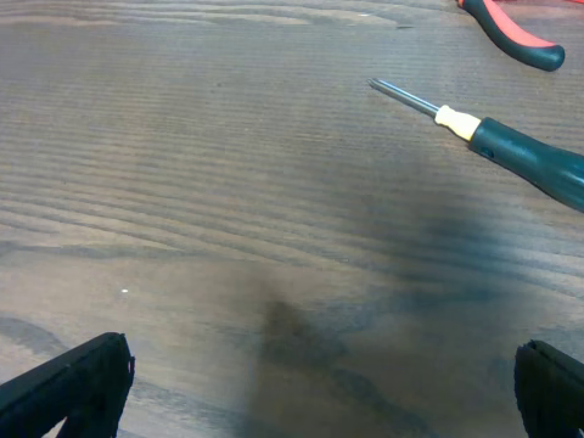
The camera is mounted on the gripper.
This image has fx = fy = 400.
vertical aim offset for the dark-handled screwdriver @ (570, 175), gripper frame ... 0.011 meters up
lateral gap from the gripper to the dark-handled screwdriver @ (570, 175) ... 0.113 meters to the right
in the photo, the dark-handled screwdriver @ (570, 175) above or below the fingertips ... above
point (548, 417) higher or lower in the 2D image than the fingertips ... lower
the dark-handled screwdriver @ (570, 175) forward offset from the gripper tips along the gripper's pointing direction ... 0.100 meters
